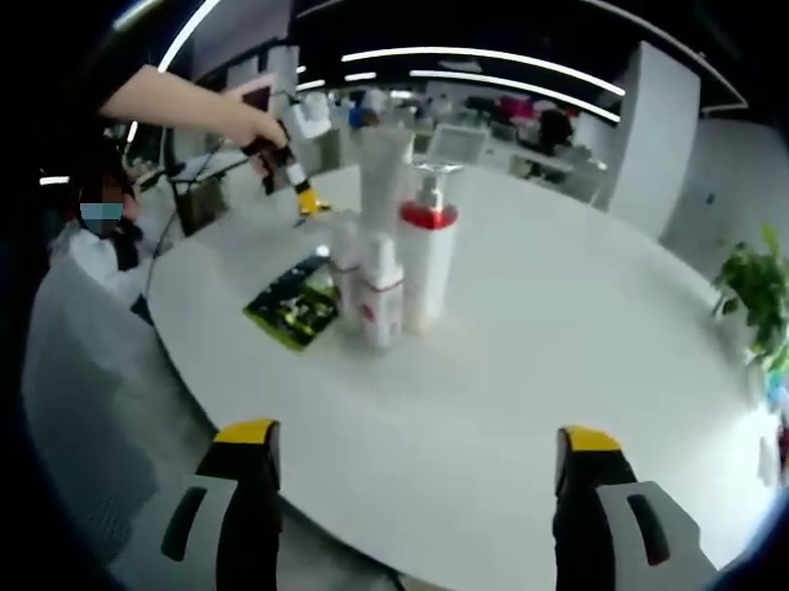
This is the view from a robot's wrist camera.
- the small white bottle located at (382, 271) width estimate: 0.032m
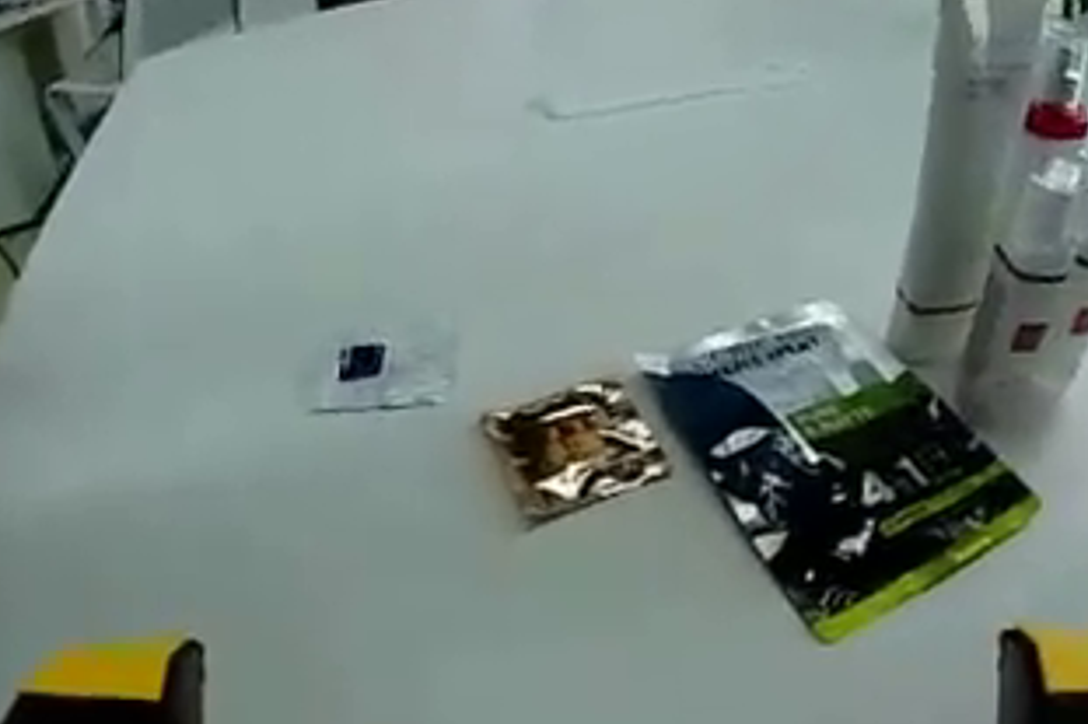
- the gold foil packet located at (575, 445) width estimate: 0.062m
